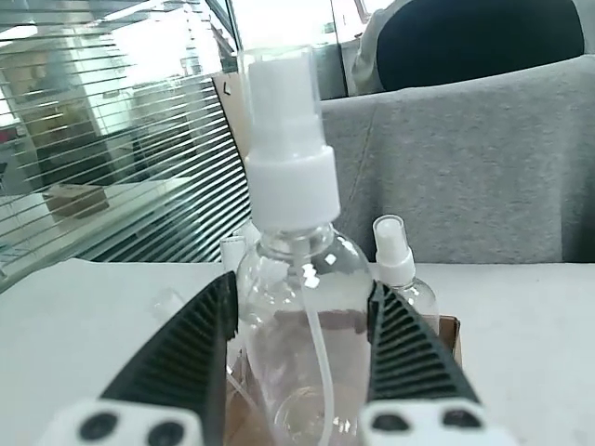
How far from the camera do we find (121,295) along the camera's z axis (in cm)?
59.5

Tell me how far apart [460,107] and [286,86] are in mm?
399

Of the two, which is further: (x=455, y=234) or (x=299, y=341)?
(x=455, y=234)

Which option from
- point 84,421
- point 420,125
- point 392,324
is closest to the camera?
point 84,421

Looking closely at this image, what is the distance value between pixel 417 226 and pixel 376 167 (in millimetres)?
91

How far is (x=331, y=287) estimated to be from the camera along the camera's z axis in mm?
120

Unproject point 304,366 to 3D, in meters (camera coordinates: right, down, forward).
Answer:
(0.000, 0.044, 0.128)

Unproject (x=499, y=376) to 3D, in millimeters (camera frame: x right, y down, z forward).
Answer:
(148, 117, 320)

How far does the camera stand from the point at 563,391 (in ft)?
0.973

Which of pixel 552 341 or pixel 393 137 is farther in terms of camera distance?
pixel 393 137

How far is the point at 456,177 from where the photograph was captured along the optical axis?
1.592 ft

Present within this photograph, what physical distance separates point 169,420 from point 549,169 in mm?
487

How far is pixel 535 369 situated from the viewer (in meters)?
0.320

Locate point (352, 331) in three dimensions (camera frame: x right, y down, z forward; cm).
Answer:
(1.4, 3.2, 12.4)

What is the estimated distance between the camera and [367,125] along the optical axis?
49.4cm

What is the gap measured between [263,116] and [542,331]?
13.68 inches

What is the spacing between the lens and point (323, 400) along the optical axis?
0.133m

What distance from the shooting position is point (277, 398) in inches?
5.32

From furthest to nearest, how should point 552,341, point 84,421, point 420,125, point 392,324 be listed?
point 420,125, point 552,341, point 392,324, point 84,421

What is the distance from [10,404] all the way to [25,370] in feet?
0.181

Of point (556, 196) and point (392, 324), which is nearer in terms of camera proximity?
point (392, 324)

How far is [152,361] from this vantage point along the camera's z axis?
9.1 centimetres

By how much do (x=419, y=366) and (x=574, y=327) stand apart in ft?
1.086
